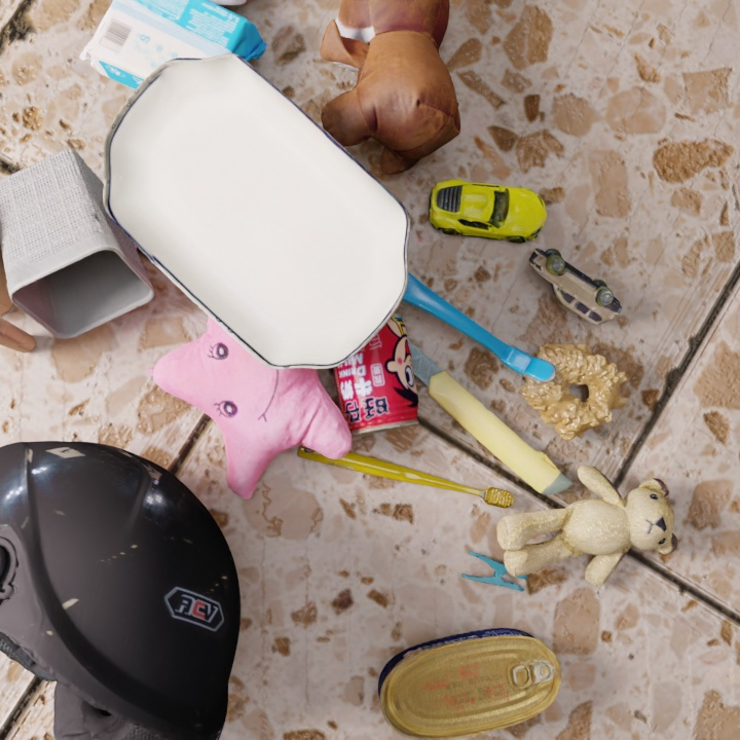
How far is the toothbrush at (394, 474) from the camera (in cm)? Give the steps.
Edge pixels: (299, 448), (513, 501)
Actual span parallel to the image plane ≈ 18.9 cm
Span in the image = √((513 − 299)² + (501 − 448)²) = 220 px
Focal length ≈ 940 px
Distance = focal length × actual span ÷ span in the image = 940 × 18.9 ÷ 220 = 80.8 cm
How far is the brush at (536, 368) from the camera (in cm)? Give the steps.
Edge pixels: (410, 275), (587, 430)
Actual span parallel to the image plane ≈ 20.1 cm
Span in the image = √((587 − 410)² + (430 − 275)²) = 235 px
Distance = focal length × actual span ÷ span in the image = 940 × 20.1 ÷ 235 = 80.4 cm
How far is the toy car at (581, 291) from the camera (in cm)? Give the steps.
Edge pixels: (529, 256), (618, 315)
Actual span parallel to the image plane ≈ 9.2 cm
Span in the image = √((618 − 529)² + (315 − 256)²) = 107 px
Distance = focal length × actual span ÷ span in the image = 940 × 9.2 ÷ 107 = 80.8 cm
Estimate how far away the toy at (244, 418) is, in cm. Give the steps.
Edge pixels: (152, 369), (350, 450)
Actual span parallel to the image plane ≈ 17.6 cm
Span in the image = √((350 − 152)² + (450 − 369)²) = 214 px
Distance = focal length × actual span ÷ span in the image = 940 × 17.6 ÷ 214 = 77.3 cm
